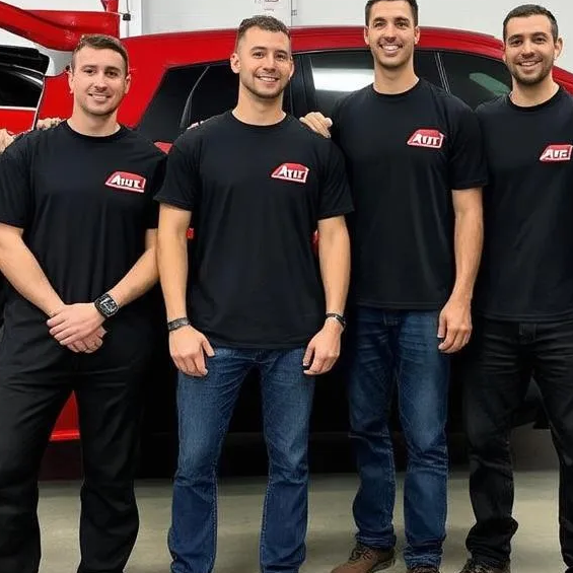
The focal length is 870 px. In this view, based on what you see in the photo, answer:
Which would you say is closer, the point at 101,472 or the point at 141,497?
the point at 101,472

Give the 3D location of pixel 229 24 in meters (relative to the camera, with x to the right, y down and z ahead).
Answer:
(-0.53, -2.47, 8.21)

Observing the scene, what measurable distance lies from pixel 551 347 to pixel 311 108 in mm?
1320

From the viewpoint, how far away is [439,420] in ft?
8.33

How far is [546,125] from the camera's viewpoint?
7.57ft

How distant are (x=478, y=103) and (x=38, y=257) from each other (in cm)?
168

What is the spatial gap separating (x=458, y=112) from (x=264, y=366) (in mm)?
900

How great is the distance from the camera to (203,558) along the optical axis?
2.56 m

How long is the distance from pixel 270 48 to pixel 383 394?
1057mm

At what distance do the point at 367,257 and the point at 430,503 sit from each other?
76cm

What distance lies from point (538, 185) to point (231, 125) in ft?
2.82

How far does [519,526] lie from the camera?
123 inches

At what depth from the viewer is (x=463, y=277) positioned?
237 cm

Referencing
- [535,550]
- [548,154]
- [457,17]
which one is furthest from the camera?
[457,17]

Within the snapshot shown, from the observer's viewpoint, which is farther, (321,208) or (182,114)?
(182,114)

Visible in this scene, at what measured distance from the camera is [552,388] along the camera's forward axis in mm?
2388

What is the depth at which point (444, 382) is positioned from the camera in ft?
8.24

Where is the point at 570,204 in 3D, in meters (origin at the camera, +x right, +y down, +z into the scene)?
(0.77, -0.22, 2.29)

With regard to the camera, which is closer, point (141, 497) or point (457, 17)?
point (141, 497)

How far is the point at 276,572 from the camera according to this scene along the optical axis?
2612mm

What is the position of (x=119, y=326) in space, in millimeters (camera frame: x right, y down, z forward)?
(-456, 108, 2444)

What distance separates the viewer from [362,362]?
2562mm

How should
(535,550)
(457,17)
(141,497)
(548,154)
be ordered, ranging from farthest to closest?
(457,17), (141,497), (535,550), (548,154)
